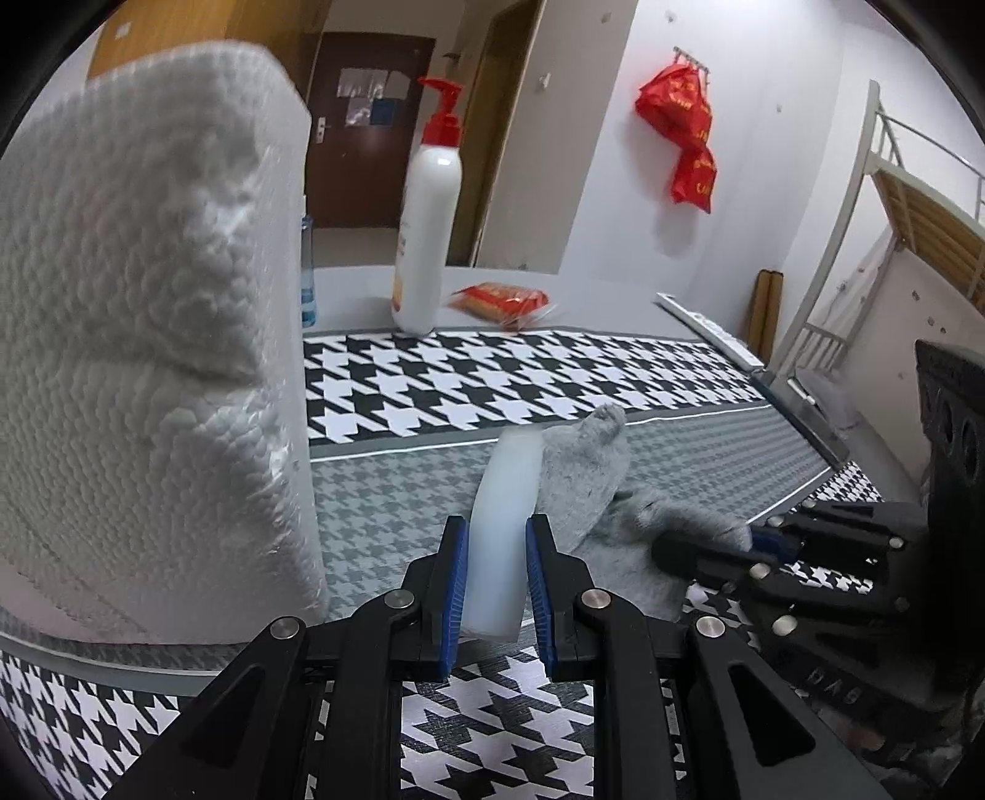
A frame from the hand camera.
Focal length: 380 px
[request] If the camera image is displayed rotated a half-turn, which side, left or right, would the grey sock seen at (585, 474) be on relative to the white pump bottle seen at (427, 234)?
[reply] left
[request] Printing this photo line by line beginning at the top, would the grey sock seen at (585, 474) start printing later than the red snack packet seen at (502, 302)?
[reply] yes
